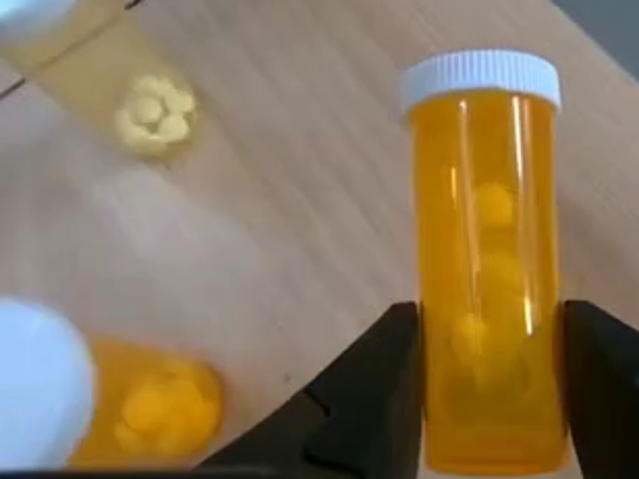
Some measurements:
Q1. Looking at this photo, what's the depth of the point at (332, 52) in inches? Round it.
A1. 7 inches or so.

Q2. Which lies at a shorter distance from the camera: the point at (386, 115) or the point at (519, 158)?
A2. The point at (519, 158) is nearer.

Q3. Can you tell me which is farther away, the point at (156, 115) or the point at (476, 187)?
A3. That's the point at (156, 115).

